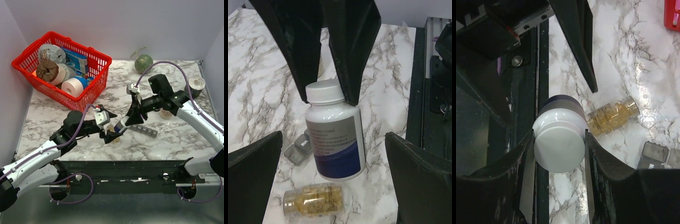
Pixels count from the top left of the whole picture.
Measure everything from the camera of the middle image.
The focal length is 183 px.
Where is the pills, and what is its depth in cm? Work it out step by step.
Location: (314, 201)
Endpoints: (283, 203), (342, 197)
Size in pixels = √((342 − 283)² + (203 − 197)²) = 59 px
Actual size ≈ 9.5 cm
Distance = focal length × actual size / size in pixels = 183 × 9.5 / 59 = 29.5 cm
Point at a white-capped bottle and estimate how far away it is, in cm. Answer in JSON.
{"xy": [332, 135], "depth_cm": 14.6}
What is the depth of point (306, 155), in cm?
36.1
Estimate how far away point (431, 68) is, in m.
0.49
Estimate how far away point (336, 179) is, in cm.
16.3
